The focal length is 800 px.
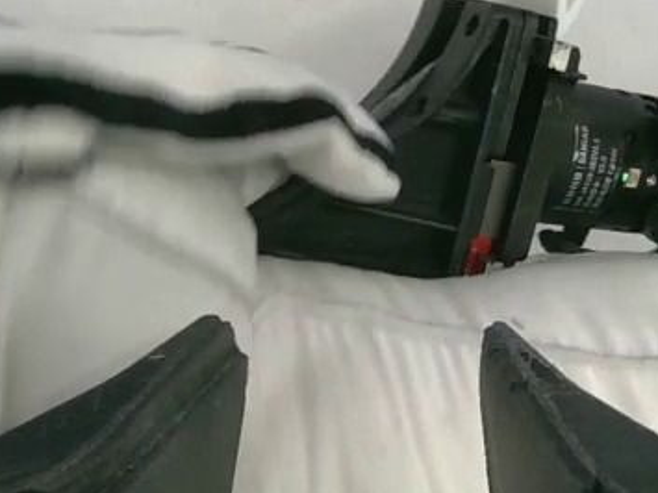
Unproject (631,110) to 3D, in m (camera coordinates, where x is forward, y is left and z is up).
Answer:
(0.290, -0.112, 0.051)

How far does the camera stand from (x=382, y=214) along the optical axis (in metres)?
0.28

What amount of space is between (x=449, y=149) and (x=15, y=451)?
20.9 cm

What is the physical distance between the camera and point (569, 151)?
0.28 m

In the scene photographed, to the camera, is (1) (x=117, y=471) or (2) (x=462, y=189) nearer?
(1) (x=117, y=471)

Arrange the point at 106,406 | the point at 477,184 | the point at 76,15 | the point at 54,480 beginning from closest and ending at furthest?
the point at 54,480 → the point at 106,406 → the point at 477,184 → the point at 76,15

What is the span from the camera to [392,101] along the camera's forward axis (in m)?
0.29

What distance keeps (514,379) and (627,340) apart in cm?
15.5

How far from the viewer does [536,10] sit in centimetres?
27.1

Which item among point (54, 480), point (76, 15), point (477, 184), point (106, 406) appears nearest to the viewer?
point (54, 480)

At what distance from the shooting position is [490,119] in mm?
266

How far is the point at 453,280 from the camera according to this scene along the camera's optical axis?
271 mm

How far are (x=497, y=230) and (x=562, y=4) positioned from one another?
80mm

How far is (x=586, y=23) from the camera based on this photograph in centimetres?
60.5

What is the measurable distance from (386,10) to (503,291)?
1.023 feet

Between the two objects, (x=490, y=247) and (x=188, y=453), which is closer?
(x=188, y=453)

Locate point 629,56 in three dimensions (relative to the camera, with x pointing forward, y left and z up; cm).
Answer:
(62.3, -24.0, 15.2)

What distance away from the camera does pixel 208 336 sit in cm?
13.2

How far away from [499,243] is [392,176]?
44mm

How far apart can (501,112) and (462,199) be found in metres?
0.03

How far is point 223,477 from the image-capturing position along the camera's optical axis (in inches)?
5.21

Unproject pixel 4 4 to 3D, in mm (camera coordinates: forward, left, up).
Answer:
(412, 162, 121)
